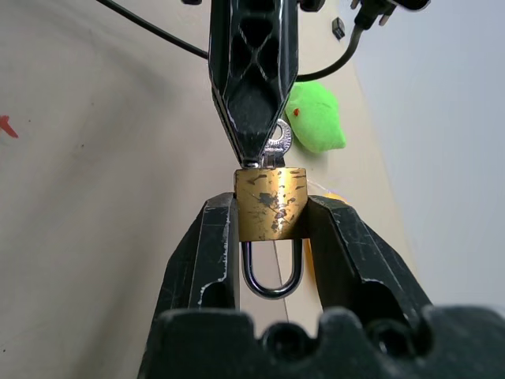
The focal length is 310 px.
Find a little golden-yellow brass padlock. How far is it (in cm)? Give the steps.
Pixel: (272, 197)
Edge pixels: (270, 169), (274, 239)
Size in pixels = √((274 − 270)² + (239 − 169)²) = 70 px
Actual size ≈ 2.4 cm
Depth = focal length × actual size / size in pixels = 310 × 2.4 / 70 = 10.6 cm
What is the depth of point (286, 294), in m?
0.10
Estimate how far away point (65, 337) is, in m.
0.15
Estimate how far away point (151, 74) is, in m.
0.23
